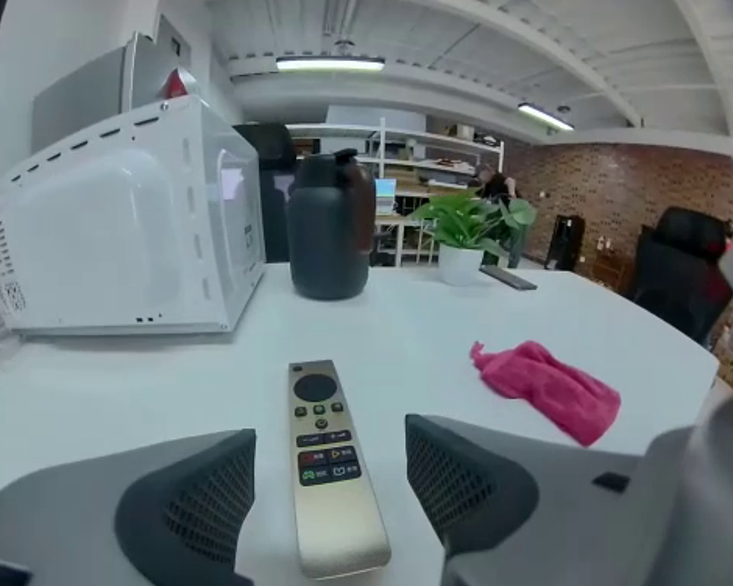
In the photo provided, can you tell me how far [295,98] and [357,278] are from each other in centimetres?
374.4

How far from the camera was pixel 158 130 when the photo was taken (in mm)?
141

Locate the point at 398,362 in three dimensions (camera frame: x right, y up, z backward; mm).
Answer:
(35, -74, -247)

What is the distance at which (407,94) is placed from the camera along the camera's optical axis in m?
2.92

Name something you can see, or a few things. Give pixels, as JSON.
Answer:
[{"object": "cloth", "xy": [549, 388]}, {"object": "remote control", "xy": [325, 435]}]

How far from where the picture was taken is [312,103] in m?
2.95

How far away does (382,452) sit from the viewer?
0.480 feet

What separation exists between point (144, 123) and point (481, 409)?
0.41m

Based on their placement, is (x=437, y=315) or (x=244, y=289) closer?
(x=244, y=289)

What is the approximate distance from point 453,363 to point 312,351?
0.16m

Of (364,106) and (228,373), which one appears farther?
(364,106)

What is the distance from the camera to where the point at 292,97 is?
2.69 m

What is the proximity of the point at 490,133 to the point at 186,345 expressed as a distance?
17.511 ft

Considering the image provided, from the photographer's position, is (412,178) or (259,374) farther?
(412,178)

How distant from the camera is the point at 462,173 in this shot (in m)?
3.17

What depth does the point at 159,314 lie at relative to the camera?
7.93 inches

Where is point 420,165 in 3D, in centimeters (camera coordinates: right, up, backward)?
(74.5, 169.4, -297.1)

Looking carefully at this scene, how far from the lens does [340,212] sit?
1.041ft
